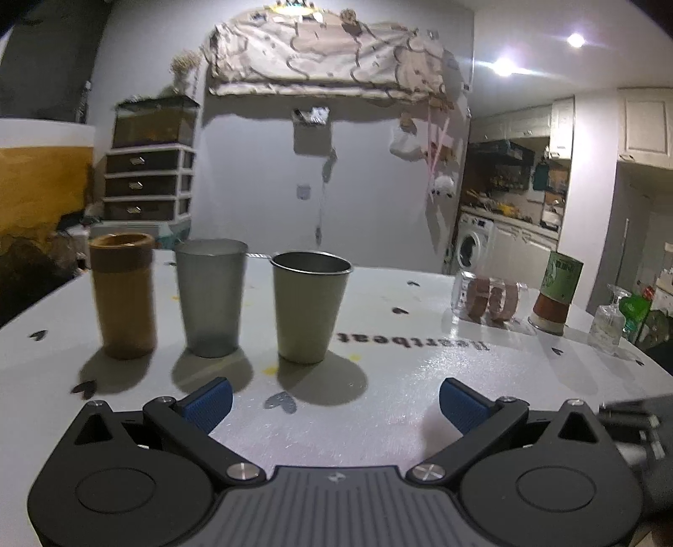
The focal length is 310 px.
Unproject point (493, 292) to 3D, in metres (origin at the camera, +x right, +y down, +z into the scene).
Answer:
(0.270, -0.024, 0.489)

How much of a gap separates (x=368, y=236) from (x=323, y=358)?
3.408 feet

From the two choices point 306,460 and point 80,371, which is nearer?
point 306,460

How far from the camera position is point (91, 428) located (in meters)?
0.068

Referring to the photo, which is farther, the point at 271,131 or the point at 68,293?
the point at 271,131

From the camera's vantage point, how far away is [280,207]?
1227mm

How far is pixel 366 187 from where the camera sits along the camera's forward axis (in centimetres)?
122.5

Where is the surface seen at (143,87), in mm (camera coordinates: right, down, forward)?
(-844, -960, 921)

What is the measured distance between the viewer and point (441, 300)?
0.578 metres

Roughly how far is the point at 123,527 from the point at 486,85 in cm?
284.5

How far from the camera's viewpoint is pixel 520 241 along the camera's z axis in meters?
2.189

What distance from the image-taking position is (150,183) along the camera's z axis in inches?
36.20

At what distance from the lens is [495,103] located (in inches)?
84.42

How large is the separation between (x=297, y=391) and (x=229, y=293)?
0.373 feet

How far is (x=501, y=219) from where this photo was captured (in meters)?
2.474

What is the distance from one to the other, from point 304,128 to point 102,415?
1272mm

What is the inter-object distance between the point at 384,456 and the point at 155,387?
0.686 feet

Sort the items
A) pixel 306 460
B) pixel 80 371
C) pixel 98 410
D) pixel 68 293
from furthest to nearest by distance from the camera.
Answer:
1. pixel 68 293
2. pixel 80 371
3. pixel 306 460
4. pixel 98 410

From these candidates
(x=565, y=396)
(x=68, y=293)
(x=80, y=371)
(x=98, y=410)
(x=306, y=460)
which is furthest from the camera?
(x=68, y=293)

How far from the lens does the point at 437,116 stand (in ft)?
3.579

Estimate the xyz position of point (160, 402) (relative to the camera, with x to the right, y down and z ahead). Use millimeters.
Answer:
(-58, 32, 88)

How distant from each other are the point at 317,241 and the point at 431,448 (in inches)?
45.10

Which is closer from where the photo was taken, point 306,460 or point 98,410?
point 98,410
